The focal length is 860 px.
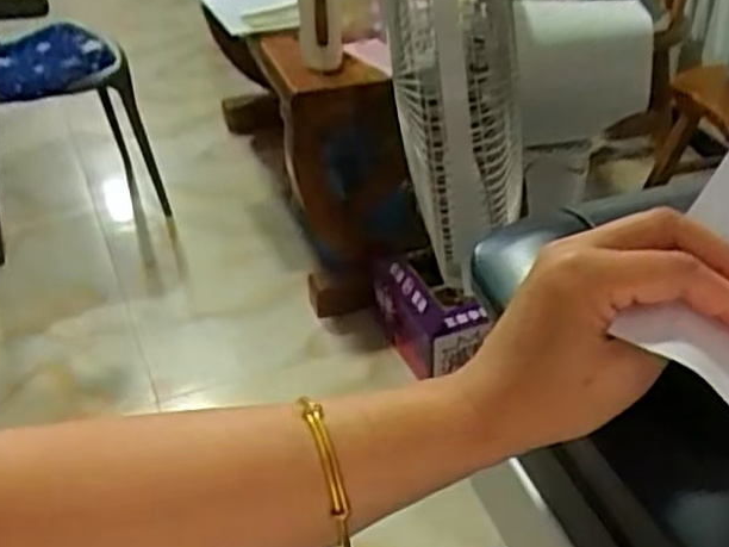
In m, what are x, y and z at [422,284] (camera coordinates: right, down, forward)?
(0.138, 0.026, 2.029)

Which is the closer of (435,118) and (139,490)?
(139,490)

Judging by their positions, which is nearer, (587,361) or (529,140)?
(587,361)

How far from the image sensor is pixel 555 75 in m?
0.91

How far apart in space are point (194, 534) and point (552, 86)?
0.71 meters

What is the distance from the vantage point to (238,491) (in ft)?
1.01

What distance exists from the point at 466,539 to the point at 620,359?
1.46 metres

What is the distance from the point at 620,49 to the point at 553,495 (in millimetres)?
605

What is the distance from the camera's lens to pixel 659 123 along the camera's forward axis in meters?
2.65

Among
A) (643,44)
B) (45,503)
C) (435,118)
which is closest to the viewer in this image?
(45,503)

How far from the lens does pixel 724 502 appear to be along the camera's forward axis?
29.5 centimetres

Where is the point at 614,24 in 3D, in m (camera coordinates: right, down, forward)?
(0.256, -0.254, 0.883)

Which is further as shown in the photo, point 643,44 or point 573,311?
point 643,44

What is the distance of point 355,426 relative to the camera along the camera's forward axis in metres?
0.33

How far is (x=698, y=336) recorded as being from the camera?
1.057 feet

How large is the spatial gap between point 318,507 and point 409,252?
77.95 inches

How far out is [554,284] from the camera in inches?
12.44

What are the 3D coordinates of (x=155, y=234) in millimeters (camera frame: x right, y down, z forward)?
(-629, -111, 2800)

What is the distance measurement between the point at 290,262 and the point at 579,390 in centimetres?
228.4

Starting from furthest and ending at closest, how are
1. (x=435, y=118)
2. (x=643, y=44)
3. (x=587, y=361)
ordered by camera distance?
(x=643, y=44), (x=435, y=118), (x=587, y=361)

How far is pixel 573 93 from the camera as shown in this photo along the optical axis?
929 millimetres

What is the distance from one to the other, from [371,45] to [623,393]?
1.86 meters

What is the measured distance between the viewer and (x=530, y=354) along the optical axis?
1.064ft
